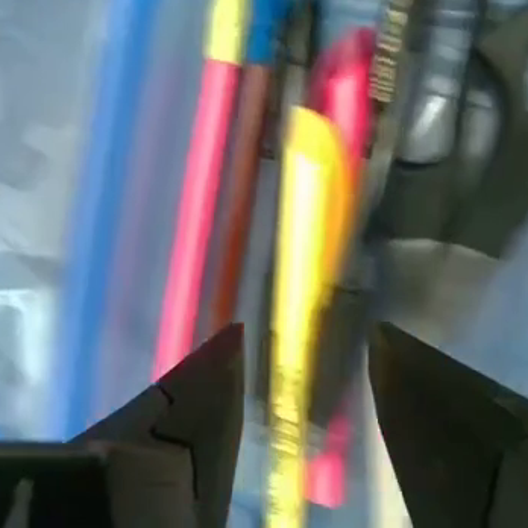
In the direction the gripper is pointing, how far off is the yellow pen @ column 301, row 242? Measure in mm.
The yellow pen @ column 301, row 242 is 16 millimetres ahead.
